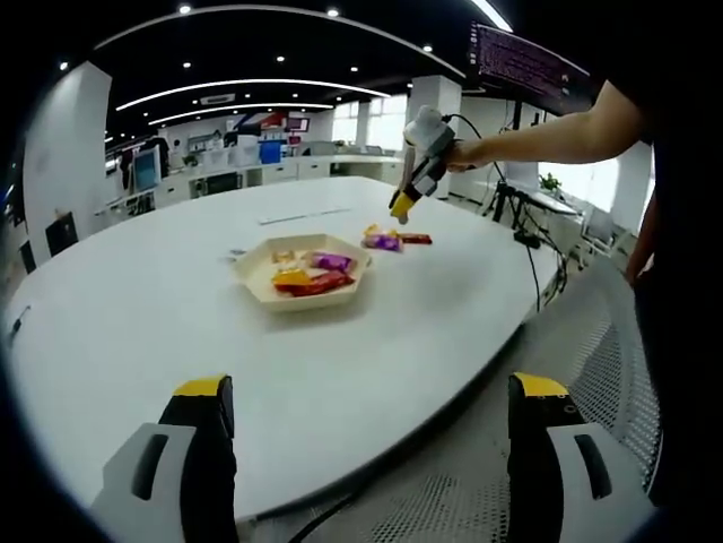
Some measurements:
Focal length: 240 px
How much distance separates the camera from the surface at [216, 320]? Tell me briefly.
Answer: Approximately 0.261m.
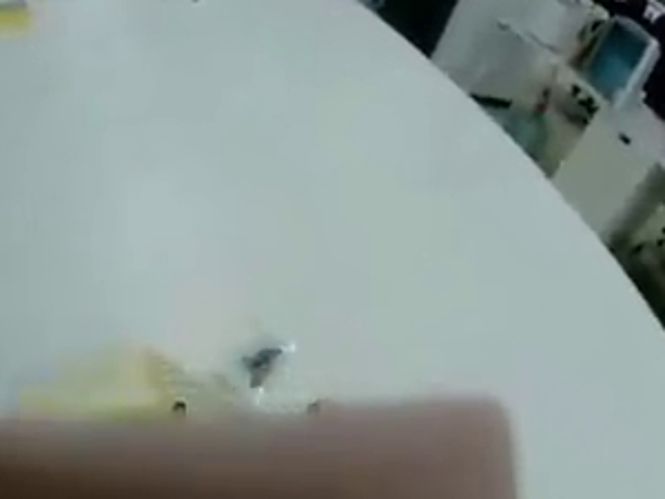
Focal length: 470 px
How much distance separates the camera from the surface at [273, 156]? Tell me briefly.
Answer: Approximately 0.630m.
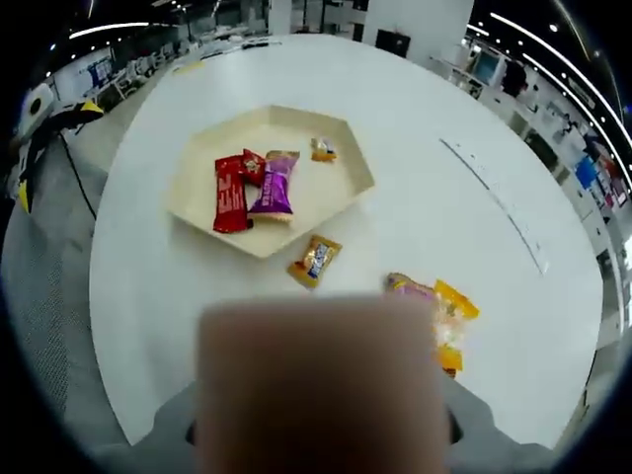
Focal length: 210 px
How much distance separates the camera from the surface at [384, 135]? Tell me briefly.
Answer: Approximately 0.275m.
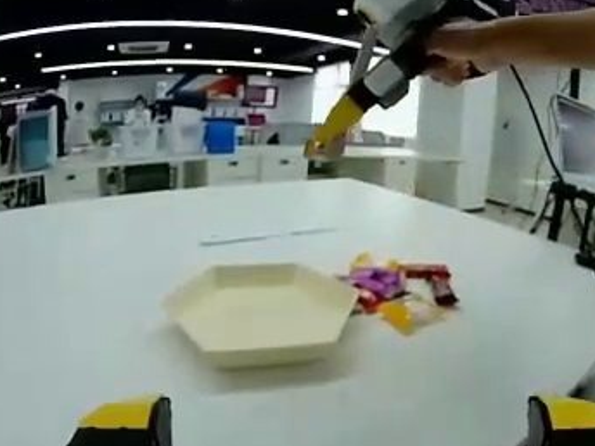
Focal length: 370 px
How much distance separates the camera from the surface at [196, 197]? Tell me briefly.
Answer: Approximately 1.059m.
